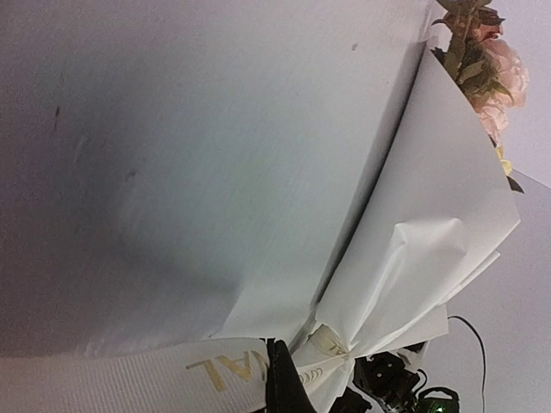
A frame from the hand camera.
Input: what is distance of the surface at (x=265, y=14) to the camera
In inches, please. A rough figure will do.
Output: 2 inches.
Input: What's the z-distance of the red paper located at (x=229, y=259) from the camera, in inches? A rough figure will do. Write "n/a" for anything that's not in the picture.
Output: n/a
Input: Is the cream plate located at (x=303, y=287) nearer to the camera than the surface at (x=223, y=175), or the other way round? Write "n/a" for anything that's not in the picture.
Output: n/a
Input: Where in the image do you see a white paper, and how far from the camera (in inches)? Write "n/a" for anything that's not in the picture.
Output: (x=430, y=215), 7 inches
